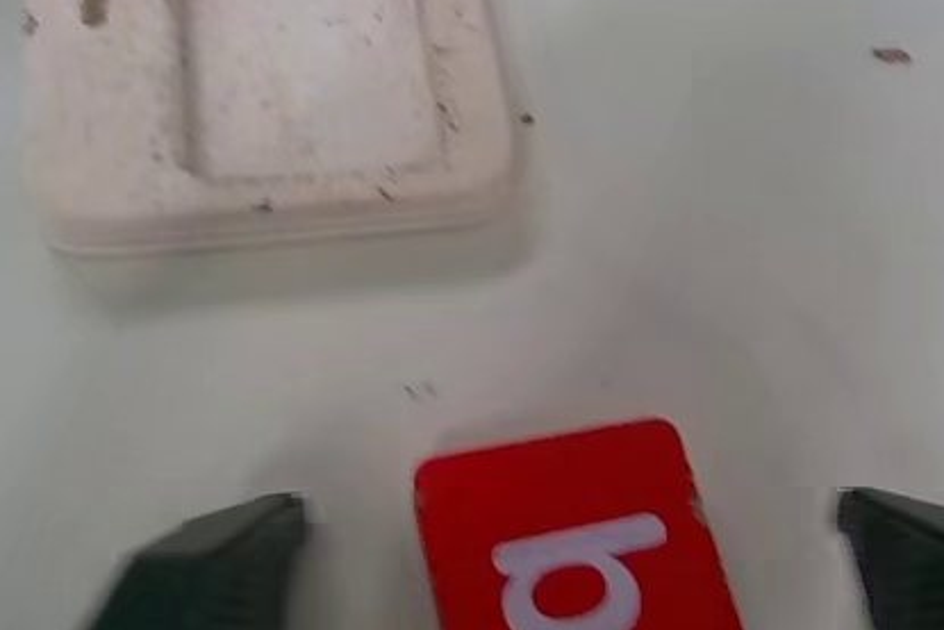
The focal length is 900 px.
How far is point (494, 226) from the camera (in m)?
0.120
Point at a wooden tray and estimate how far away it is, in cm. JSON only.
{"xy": [262, 73], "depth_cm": 11.6}
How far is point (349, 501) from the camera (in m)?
0.106
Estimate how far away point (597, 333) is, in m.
0.117
